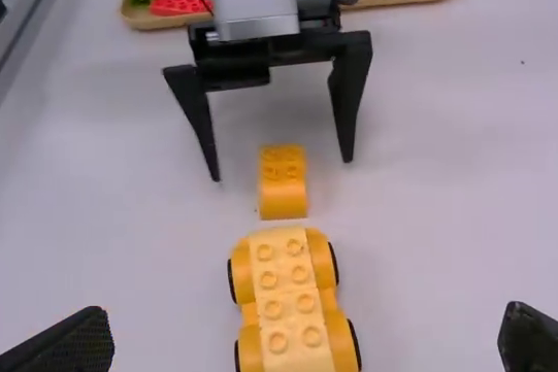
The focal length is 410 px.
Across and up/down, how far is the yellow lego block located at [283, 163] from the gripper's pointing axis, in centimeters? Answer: Move the gripper 1.4 cm left and 3.9 cm down.
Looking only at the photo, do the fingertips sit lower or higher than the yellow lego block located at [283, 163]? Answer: The fingertips are lower in the photo.
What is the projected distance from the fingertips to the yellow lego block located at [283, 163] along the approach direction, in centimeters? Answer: About 18.5 cm along the axis.
